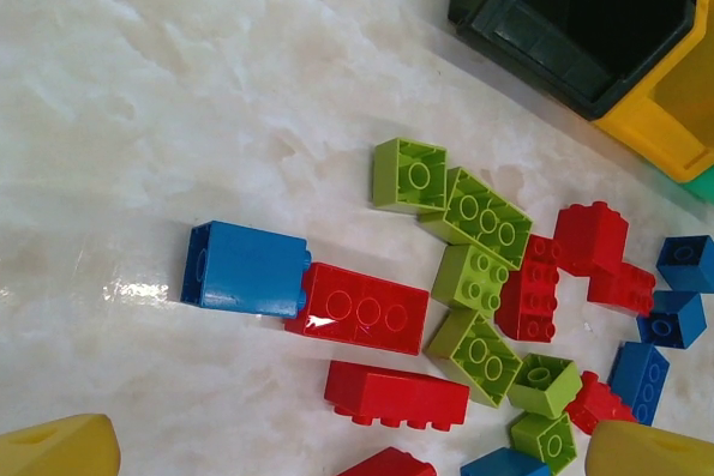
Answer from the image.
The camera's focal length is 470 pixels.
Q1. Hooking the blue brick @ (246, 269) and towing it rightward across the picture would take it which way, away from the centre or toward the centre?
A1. toward the centre

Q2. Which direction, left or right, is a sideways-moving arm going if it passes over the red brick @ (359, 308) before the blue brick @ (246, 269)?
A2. left

